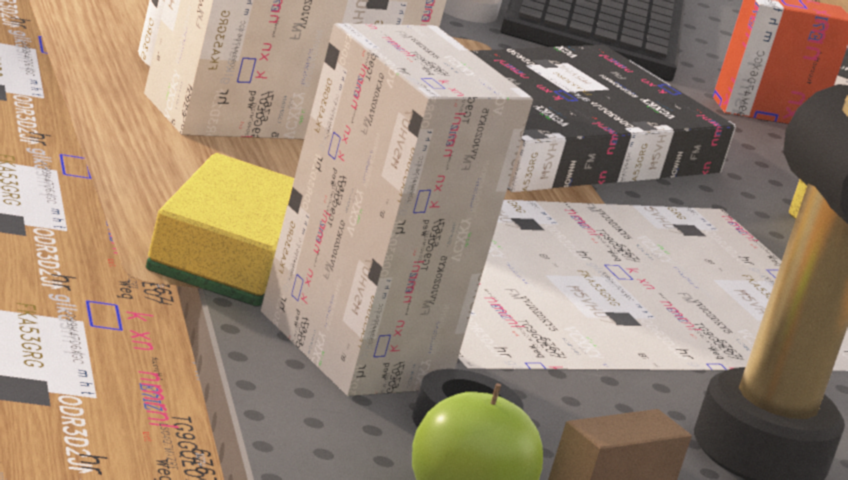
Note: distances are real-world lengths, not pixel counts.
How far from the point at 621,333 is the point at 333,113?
9.76 inches

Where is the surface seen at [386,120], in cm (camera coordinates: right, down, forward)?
(-1.8, -5.9, 129.7)

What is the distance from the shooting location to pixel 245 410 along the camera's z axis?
129.1 centimetres

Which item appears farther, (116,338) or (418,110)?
(116,338)

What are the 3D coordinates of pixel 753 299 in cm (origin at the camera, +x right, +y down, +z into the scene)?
(19.7, 3.6, 158.2)

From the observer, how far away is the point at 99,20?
173.3 centimetres

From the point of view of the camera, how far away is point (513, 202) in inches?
64.00

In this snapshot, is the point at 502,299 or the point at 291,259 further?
the point at 502,299

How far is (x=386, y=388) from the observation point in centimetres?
134.4

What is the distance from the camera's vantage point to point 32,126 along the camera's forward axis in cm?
329.1

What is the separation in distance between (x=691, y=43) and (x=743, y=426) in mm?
709

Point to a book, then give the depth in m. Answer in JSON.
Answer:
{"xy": [605, 120], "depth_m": 1.699}

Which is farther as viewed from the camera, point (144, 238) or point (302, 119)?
point (302, 119)

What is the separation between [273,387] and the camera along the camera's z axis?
1.321 metres

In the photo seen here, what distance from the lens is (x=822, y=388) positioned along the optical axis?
1.360 metres

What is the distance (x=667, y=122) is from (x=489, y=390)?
43.4 cm

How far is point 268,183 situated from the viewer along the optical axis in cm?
146.2

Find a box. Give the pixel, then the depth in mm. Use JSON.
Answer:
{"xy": [781, 57], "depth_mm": 1871}

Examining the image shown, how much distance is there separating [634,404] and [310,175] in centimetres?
21.6
